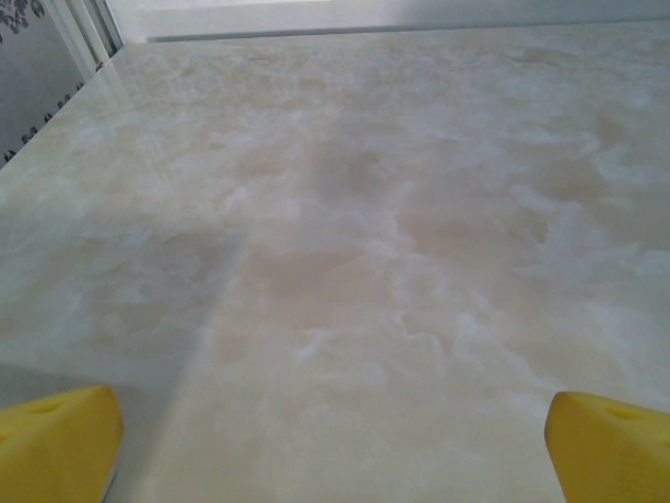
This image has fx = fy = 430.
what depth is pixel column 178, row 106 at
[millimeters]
317 mm from the camera.
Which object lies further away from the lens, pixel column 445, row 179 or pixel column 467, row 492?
That would be pixel column 445, row 179.
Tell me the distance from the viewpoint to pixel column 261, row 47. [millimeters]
About 373 mm from the camera.
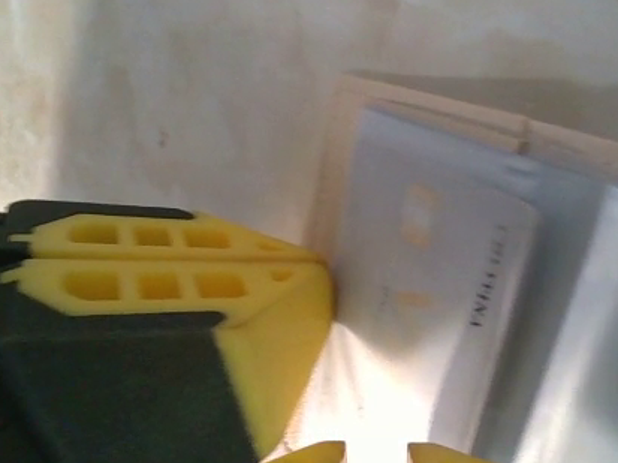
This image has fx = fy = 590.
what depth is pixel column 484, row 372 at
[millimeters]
118 mm from the camera.
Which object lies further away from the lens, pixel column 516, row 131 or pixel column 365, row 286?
That would be pixel column 365, row 286.
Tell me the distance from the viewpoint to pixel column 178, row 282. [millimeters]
About 120 mm from the camera.
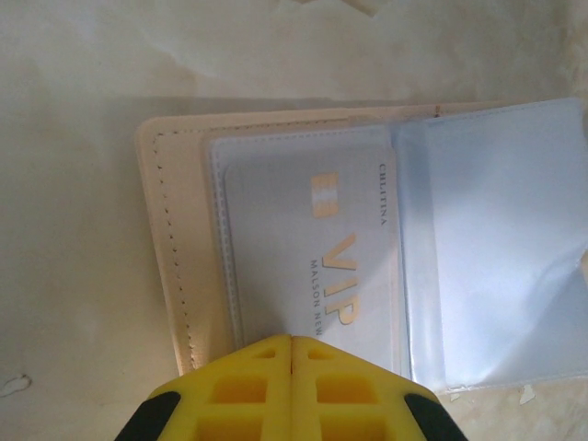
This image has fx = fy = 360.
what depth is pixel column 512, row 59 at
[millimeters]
159 mm from the camera.
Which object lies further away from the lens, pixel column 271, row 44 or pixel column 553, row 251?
That would be pixel column 553, row 251.
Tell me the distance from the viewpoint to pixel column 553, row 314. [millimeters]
About 125 mm from the camera.
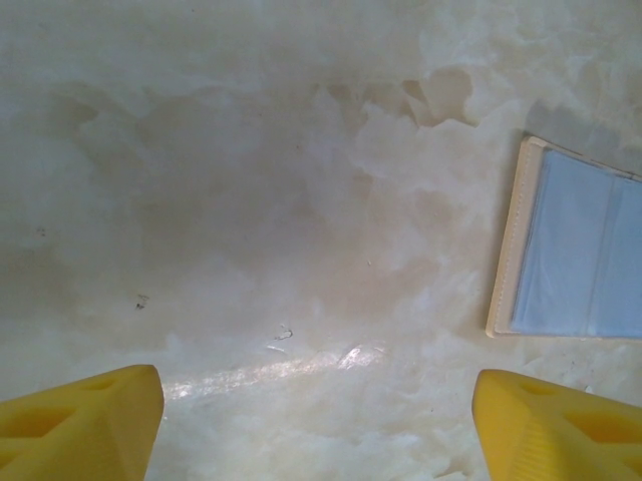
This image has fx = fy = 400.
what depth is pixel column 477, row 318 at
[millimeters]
205 mm from the camera.
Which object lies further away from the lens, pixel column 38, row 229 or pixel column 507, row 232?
That would be pixel column 507, row 232.
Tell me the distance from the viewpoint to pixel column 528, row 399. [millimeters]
About 74 mm from the camera.
